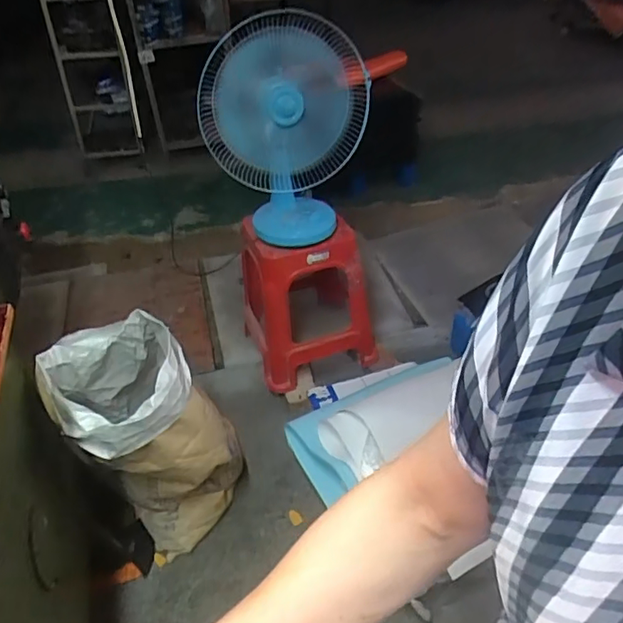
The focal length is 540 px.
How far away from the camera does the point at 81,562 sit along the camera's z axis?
117.8cm

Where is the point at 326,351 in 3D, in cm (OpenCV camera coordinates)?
(5.1, 13.1, 178.3)

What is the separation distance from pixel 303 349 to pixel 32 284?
4.295ft

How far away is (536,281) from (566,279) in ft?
0.077

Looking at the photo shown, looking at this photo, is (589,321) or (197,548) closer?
(589,321)

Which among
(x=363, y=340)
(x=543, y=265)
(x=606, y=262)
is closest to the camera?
(x=606, y=262)

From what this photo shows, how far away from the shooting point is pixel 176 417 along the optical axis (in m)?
1.108

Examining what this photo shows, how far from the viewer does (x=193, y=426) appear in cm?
118.1

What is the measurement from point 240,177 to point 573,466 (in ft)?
4.464

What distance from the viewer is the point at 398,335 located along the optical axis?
2069mm

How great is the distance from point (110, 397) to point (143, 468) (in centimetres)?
23.1

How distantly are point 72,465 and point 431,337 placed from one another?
1.349 m

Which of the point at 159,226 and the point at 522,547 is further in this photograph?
the point at 159,226

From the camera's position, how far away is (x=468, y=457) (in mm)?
310

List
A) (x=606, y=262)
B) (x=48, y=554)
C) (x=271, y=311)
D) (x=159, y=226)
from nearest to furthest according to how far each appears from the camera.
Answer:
(x=606, y=262), (x=48, y=554), (x=271, y=311), (x=159, y=226)

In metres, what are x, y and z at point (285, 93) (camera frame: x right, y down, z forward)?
(-0.069, -0.583, 1.417)

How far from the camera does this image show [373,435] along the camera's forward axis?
4.319 ft

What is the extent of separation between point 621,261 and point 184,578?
4.638 feet

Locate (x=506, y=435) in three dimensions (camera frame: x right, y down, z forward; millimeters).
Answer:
(98, 63, 273)

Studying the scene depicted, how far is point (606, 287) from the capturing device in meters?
0.222

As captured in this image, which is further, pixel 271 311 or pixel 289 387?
pixel 289 387

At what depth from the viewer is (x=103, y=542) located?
1.309 metres

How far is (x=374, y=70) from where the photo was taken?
7.996 ft
